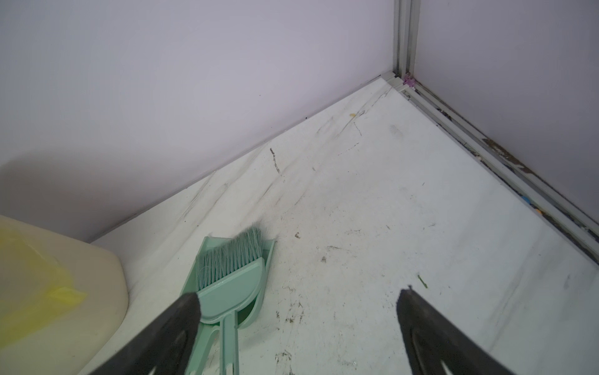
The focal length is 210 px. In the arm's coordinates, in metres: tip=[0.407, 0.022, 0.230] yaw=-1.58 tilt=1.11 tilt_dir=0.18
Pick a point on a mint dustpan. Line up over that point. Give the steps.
Mint dustpan: pixel (255, 292)
Where the gripper would land: (356, 323)
Gap right in the picture ≈ -0.124 m
Gap up in the picture ≈ 0.036 m
Picture right, in the arm's axes = (cos(yaw), sin(yaw)) = (cos(-1.58), sin(-1.58)) = (-0.009, -1.000)
Picture up, in the arm's axes = (-sin(yaw), cos(yaw)) = (1.000, -0.009)
Move = gap right × picture right + gap up × picture up = -0.124 × (-0.009, -1.000) + 0.036 × (1.000, -0.009) = (0.037, 0.124) m
New position = tip + move = (0.407, 0.022) + (0.037, 0.124) = (0.444, 0.146) m
Distance to move = √(0.037² + 0.124²) = 0.129 m
Lined up to begin with (within 0.02 m)? 0.129 ≥ 0.02, so no
